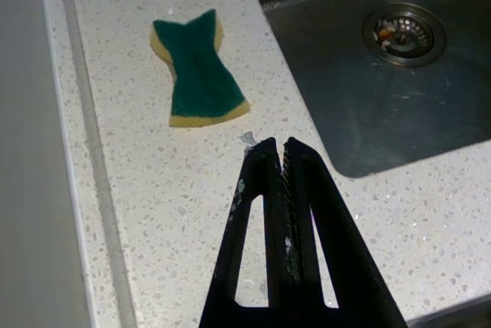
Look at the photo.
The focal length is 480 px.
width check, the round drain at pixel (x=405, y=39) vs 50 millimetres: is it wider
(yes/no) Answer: Yes
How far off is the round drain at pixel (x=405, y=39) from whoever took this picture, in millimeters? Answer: Around 675 millimetres
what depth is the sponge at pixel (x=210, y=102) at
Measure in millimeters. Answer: Around 355 millimetres
